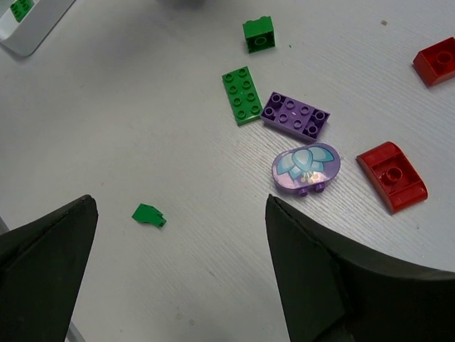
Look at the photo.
Q1. Would shifting the curved red brick at pixel (392, 176) to the left, in the camera's view, reduce its clearance from the square green brick at pixel (259, 33)?
A1. Yes

Q2. Reading this image like a line of English text, which would you reach first, the square green brick at pixel (259, 33) or the curved red brick at pixel (392, 176)?
A2. The square green brick

